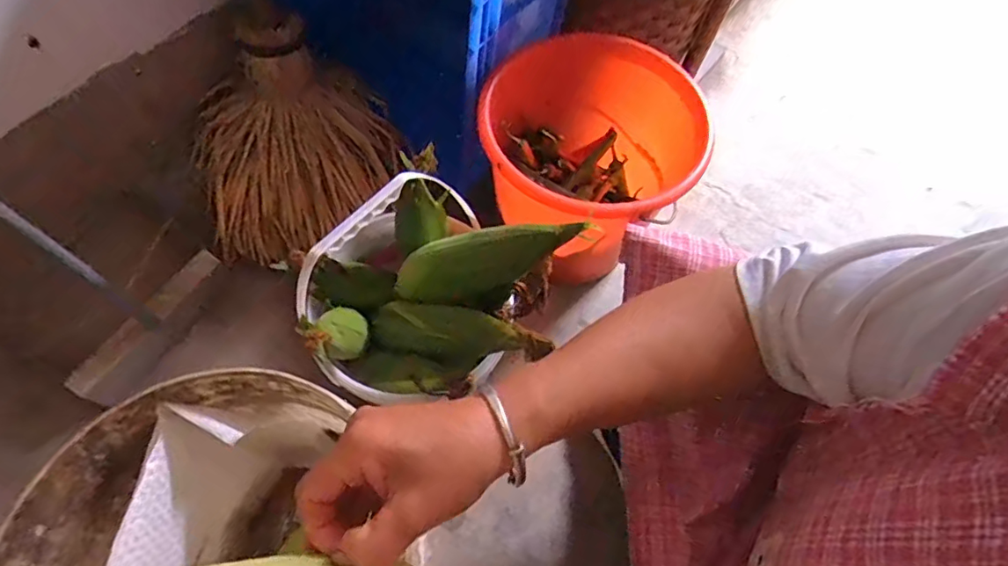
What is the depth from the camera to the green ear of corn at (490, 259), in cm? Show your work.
Edge pixels: (398, 272), (588, 227)
True size across the line of sight ≈ 21.2 cm
Apparent size = √((588 - 398)² + (272 - 227)²) = 195 px
Focal length ≈ 550 px
Distance = focal length × true size / apparent size = 550 × 21.2 / 195 = 59.8 cm
